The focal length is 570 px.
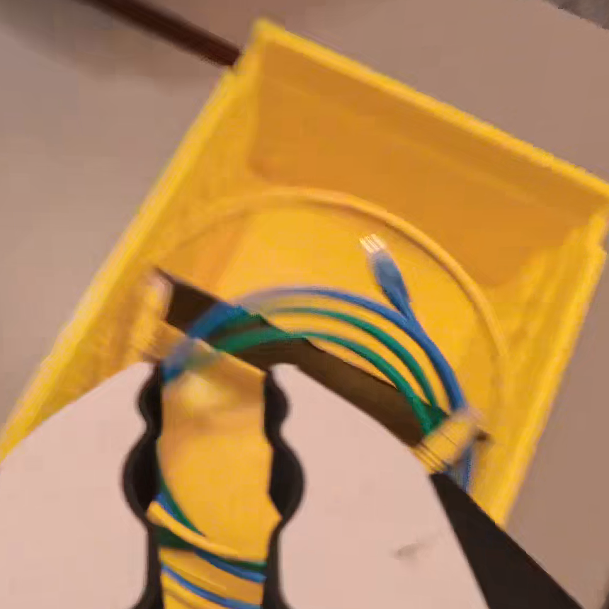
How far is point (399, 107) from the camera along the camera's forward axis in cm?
34.0

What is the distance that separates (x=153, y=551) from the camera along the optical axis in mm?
72

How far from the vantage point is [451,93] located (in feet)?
1.576

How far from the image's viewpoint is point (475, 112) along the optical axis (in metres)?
0.478

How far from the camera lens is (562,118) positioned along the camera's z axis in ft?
1.608

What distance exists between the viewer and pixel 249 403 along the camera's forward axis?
0.354m
